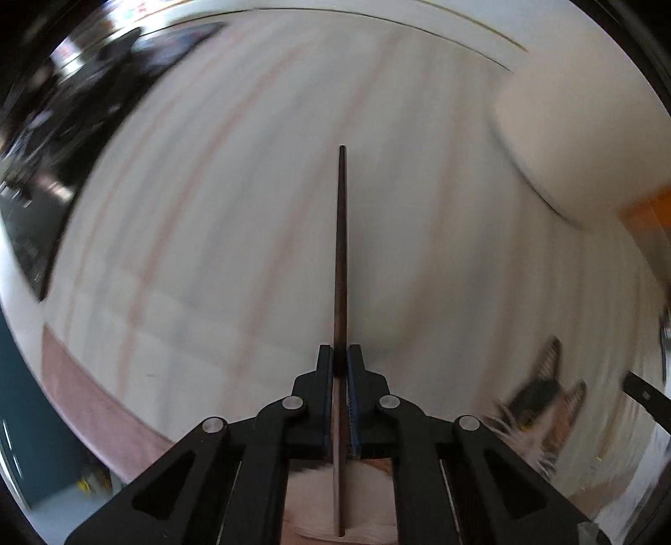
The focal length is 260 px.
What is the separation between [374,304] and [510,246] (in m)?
0.098

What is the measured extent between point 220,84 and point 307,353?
21.1cm

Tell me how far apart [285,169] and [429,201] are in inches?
3.29

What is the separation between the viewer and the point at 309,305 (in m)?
0.123

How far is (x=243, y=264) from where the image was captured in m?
0.125

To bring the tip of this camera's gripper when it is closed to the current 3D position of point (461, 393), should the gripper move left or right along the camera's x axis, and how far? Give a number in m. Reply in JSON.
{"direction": "right", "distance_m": 0.070}

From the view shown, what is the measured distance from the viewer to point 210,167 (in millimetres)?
133

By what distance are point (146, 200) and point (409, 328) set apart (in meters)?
0.181

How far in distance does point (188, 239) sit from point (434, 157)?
156mm

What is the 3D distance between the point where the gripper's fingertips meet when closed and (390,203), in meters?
0.084

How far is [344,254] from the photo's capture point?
0.414ft

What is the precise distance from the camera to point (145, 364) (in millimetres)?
113

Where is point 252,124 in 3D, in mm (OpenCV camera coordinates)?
(-56, -105, 138)

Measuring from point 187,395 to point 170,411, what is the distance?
0.68 inches

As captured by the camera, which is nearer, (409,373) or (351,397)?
(351,397)

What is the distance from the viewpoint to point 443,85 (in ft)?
0.494

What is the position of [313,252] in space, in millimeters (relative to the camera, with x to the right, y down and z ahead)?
(-12, -16, 128)

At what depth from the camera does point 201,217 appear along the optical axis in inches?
5.05

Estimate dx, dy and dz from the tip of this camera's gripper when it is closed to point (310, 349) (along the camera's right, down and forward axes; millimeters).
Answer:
(-13, -3, -10)

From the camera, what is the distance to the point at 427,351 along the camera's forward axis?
124 millimetres

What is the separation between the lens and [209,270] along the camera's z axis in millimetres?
124

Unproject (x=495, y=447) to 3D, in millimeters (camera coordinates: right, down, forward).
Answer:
(45, 46, 51)

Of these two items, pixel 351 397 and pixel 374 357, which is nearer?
pixel 351 397

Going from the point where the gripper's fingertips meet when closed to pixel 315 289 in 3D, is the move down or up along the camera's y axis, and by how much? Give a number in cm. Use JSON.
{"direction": "up", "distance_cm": 3.2}
